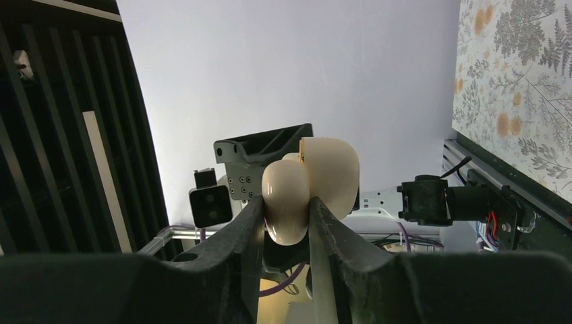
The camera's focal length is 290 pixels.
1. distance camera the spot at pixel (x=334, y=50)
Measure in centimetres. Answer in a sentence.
The camera is separated from the spot at pixel (x=334, y=50) by 77.1 centimetres.
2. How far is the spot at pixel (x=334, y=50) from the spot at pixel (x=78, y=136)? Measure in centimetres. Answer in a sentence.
The real-world distance between the spot at pixel (x=334, y=50) and the spot at pixel (x=78, y=136) is approximately 201.9 centimetres.
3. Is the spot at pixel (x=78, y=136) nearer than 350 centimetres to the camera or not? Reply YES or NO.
YES
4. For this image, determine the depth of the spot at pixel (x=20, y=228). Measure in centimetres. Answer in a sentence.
Along the camera's viewing axis, the spot at pixel (x=20, y=228) is 186.7 centimetres out.
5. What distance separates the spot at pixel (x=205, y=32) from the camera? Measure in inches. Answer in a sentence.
Measured from the camera, the spot at pixel (x=205, y=32) is 32.5 inches away.
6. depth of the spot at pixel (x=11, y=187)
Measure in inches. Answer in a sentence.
From the lens, the spot at pixel (x=11, y=187) is about 71.5 inches away.
